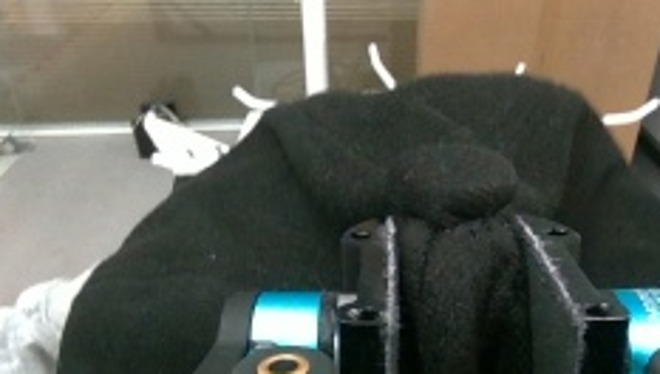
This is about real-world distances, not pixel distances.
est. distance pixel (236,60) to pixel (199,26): 19.3cm
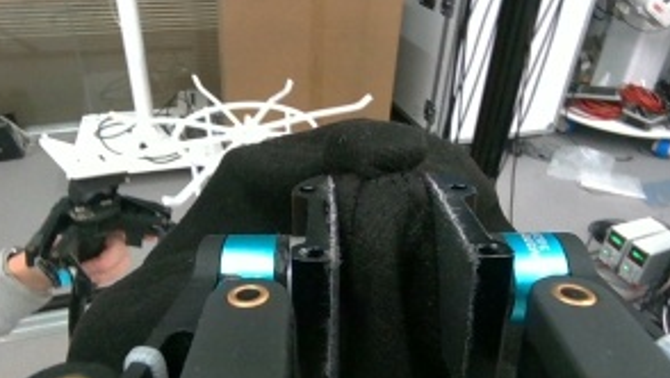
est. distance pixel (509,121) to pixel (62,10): 207.5cm
